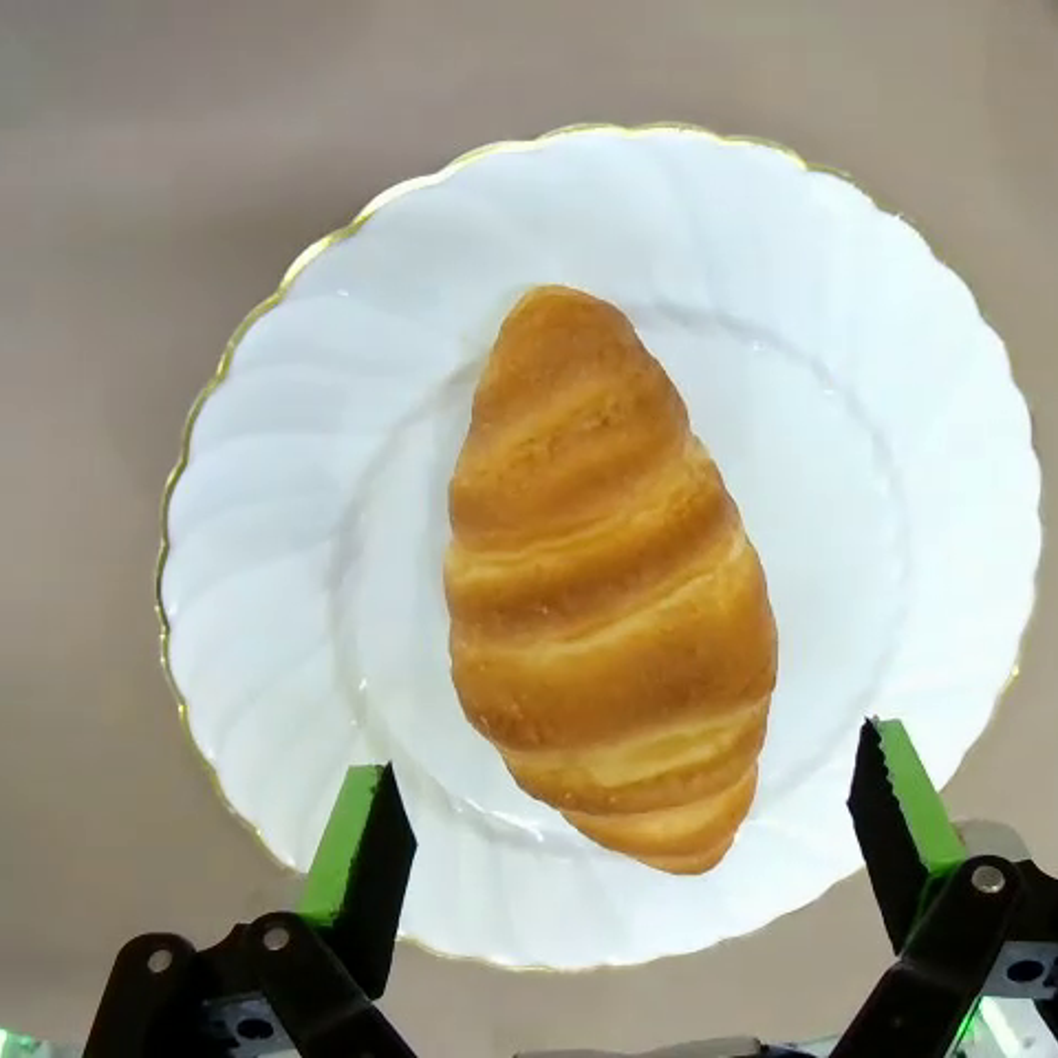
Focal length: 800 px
The real width of the croissant at pixel (611, 644) is roughly 6.5 cm.
The z-distance from the camera to the round white plate at pixel (840, 373) is 17.3 cm.
The croissant at pixel (611, 644) sits 14.6 cm from the camera.
